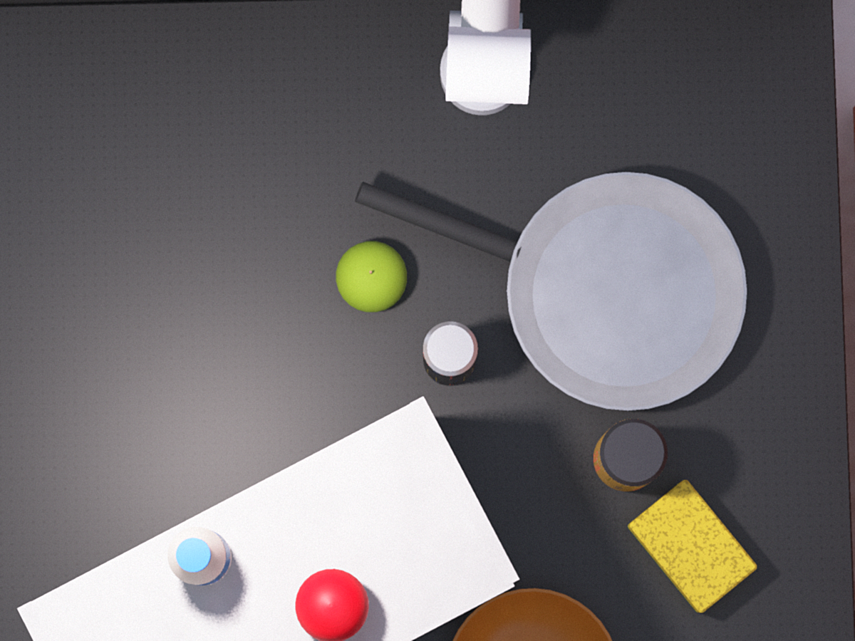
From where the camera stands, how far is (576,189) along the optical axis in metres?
3.000

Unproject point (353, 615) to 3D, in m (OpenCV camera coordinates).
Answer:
(-0.066, 0.263, 2.660)

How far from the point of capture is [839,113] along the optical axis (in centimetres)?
386.7

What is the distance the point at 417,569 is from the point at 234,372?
39.4 centimetres

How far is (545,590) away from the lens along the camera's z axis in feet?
9.697

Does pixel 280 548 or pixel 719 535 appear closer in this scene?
pixel 280 548

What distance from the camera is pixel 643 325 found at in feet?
9.919

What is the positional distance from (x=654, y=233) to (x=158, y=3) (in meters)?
0.560

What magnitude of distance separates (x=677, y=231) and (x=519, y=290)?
17.6cm

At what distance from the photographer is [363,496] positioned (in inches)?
107.43

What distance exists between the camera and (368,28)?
3058 mm

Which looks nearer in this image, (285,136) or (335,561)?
(335,561)

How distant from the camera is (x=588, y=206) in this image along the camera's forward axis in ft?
9.933

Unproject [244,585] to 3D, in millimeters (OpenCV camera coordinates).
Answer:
(-167, 241, 2721)

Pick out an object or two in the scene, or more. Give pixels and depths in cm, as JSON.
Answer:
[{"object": "ball", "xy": [331, 605], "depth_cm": 265.2}, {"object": "can", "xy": [449, 353], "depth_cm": 289.0}]

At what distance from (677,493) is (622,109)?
1.308 ft

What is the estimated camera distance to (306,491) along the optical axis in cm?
272.9
